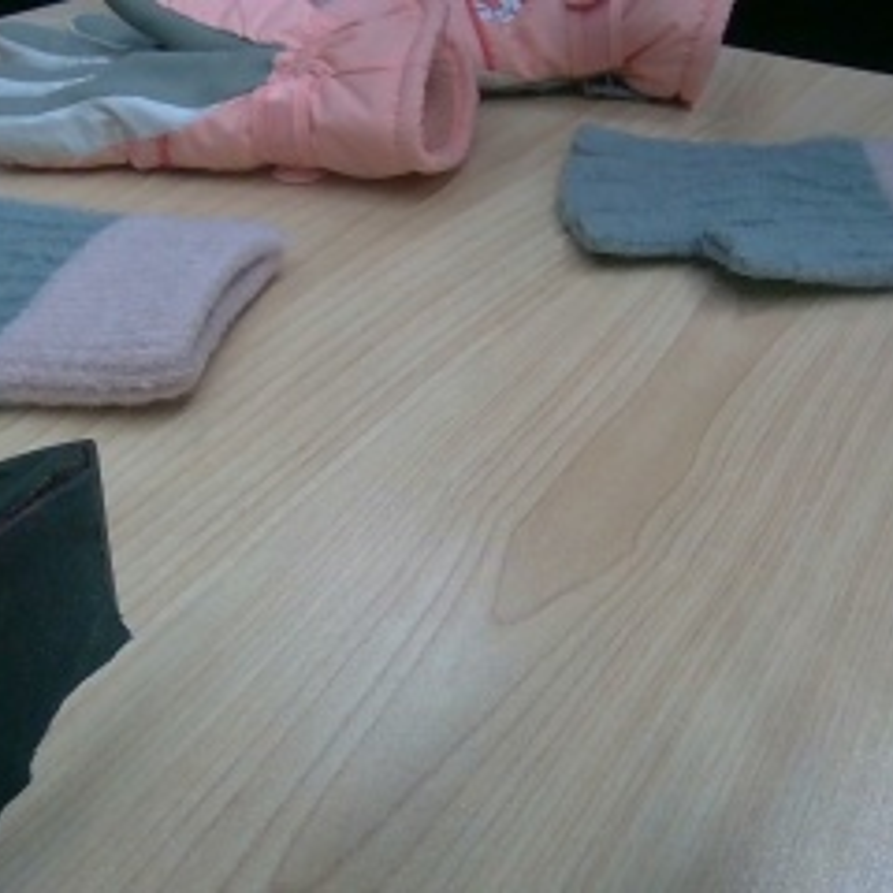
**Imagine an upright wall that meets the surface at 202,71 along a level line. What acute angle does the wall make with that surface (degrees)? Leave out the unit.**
70

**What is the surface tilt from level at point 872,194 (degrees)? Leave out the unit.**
4

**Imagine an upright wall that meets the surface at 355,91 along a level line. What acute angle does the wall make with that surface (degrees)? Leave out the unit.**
43

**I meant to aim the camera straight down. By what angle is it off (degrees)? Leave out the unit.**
48

